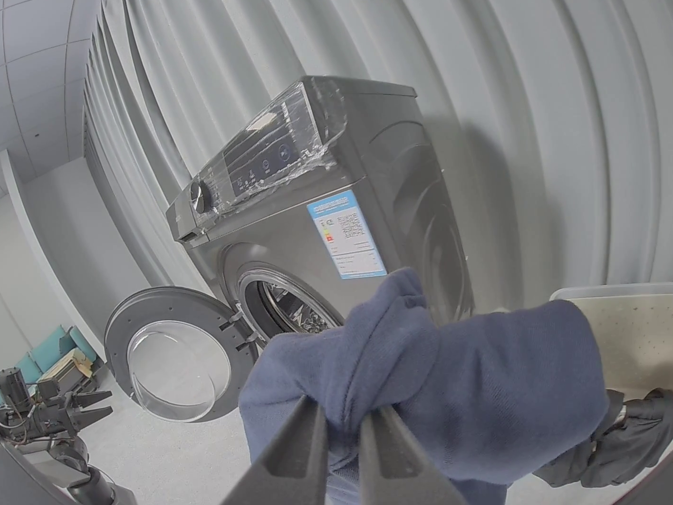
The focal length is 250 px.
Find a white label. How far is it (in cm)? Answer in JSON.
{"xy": [339, 219], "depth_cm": 28.5}
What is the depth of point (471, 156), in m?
0.620
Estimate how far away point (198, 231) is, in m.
0.498
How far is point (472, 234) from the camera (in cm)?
69.1
